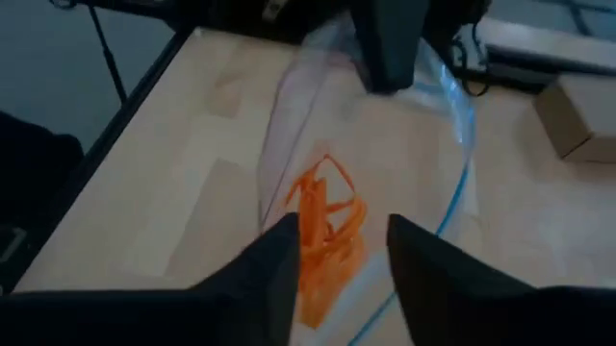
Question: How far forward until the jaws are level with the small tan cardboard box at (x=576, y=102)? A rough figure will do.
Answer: 30 centimeters

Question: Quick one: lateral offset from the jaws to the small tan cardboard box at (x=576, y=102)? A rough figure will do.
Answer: 32 centimeters right

